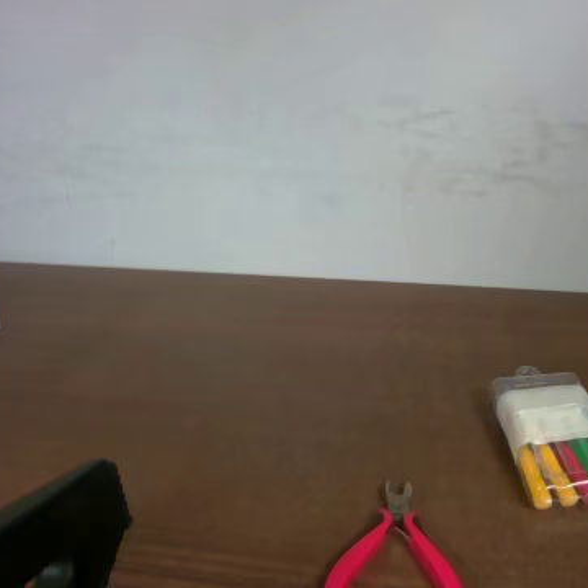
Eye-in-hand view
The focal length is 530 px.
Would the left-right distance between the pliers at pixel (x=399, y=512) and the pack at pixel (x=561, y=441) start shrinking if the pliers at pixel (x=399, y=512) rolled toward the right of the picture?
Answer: yes
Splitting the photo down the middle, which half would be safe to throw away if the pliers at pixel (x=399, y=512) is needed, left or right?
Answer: left
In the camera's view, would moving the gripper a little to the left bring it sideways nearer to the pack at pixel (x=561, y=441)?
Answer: no
